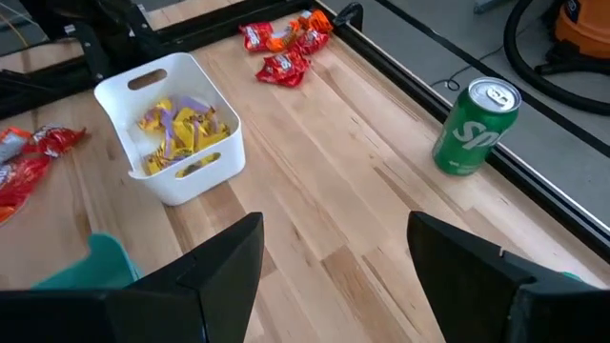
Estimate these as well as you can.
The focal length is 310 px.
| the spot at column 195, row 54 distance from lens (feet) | 1.9 |
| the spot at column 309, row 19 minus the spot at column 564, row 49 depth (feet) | -3.9 |
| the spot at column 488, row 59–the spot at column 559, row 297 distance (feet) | 7.4 |
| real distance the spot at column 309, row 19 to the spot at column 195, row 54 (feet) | 0.7 |
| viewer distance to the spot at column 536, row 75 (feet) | 5.7 |
